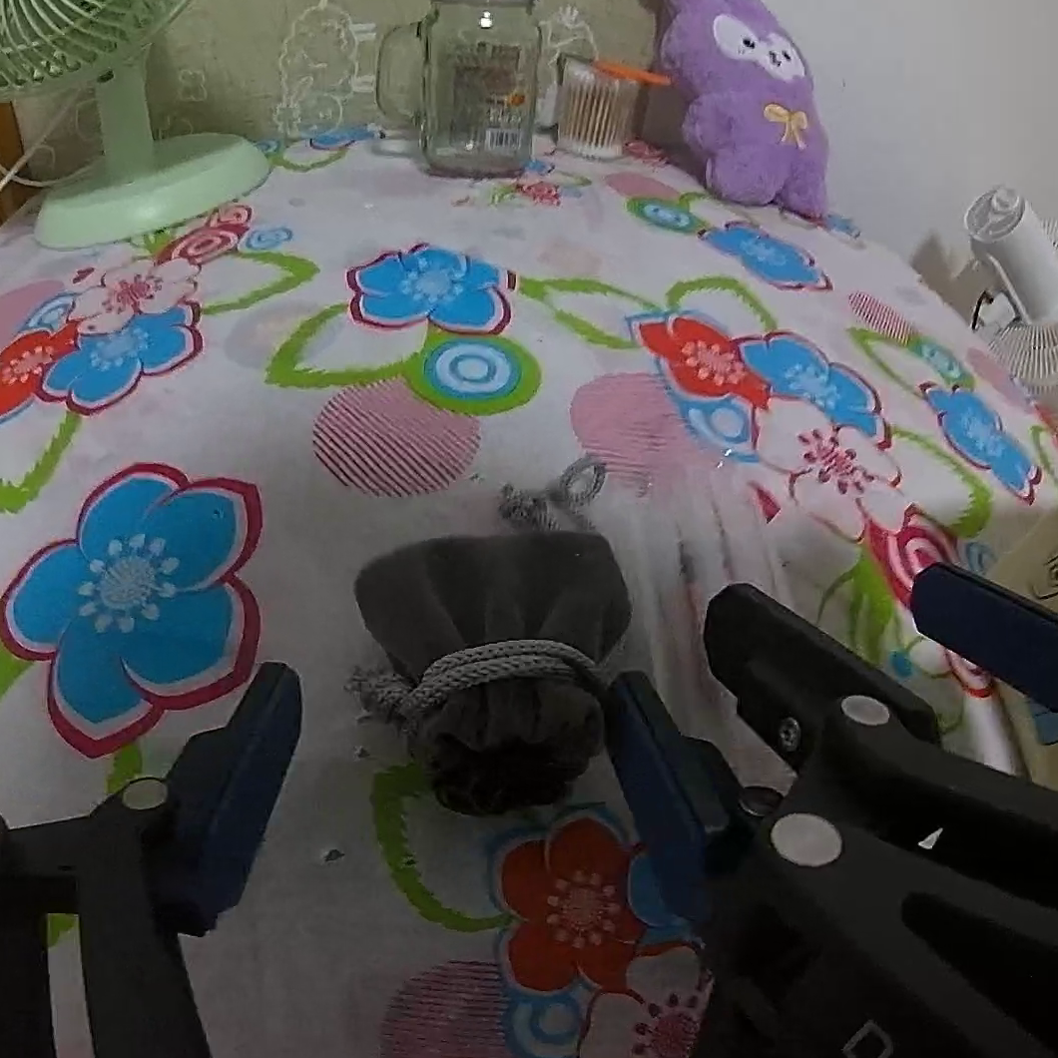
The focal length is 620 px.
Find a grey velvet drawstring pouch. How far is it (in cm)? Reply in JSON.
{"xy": [499, 632], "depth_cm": 11.4}
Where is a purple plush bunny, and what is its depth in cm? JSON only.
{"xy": [738, 69], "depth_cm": 32.9}
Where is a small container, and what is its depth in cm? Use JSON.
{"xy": [599, 96], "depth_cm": 36.9}
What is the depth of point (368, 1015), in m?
0.092
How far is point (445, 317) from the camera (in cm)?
24.2
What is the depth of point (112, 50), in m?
0.210
